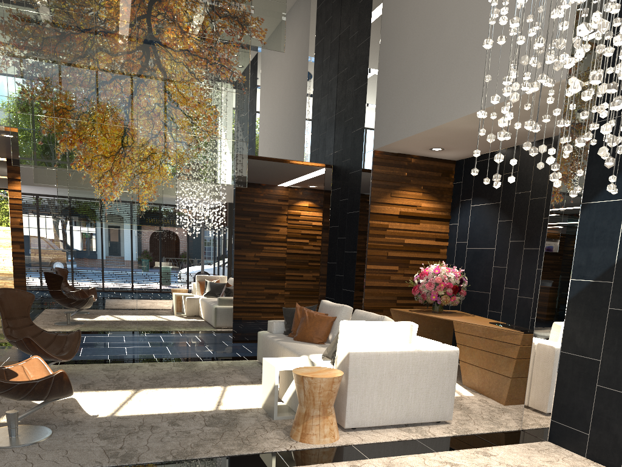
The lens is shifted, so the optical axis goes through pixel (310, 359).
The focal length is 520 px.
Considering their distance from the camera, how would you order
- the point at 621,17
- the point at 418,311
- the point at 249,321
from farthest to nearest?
1. the point at 249,321
2. the point at 418,311
3. the point at 621,17

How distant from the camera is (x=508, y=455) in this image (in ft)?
12.7

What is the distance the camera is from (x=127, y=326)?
7565mm

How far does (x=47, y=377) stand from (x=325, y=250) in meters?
5.71

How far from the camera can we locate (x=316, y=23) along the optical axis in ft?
25.2

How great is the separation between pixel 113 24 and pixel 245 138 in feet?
6.16

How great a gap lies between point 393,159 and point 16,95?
4.54 metres

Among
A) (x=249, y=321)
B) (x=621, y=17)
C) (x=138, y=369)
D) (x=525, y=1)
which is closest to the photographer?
(x=525, y=1)

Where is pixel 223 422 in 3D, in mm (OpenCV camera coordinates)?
(-721, 516, 4305)

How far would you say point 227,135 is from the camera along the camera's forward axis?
21.9 feet

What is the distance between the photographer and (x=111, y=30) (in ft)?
19.7

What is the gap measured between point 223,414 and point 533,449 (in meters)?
2.52

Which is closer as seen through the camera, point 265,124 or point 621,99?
point 621,99

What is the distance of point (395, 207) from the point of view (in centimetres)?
718

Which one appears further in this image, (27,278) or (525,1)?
(27,278)

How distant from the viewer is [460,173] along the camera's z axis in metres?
7.28

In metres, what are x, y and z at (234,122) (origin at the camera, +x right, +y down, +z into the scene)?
(-0.97, -3.01, 6.66)

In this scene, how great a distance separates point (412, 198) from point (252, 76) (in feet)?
9.51

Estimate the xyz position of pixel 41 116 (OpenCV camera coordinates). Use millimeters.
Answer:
(-3046, -2745, 5922)

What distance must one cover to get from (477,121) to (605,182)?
2.03m

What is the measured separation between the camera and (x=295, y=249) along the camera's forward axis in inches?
443

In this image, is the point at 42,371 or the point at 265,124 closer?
the point at 42,371

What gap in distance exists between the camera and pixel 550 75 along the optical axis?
413cm
